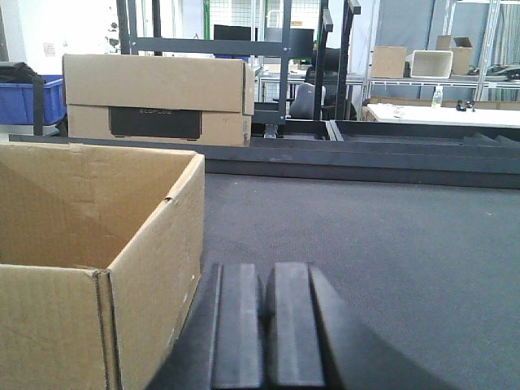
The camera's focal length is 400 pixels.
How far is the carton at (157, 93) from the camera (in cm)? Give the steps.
Actual size ≈ 21.8 cm
Edges: (156, 141), (159, 57)
Size in the image = √((159 - 156)² + (141 - 57)²) = 84 px
Distance from the camera = focal length · actual size / size in the image = 400 · 21.8 / 84 = 103.8 cm
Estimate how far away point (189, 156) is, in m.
0.54
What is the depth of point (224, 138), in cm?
105.5
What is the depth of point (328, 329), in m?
0.08
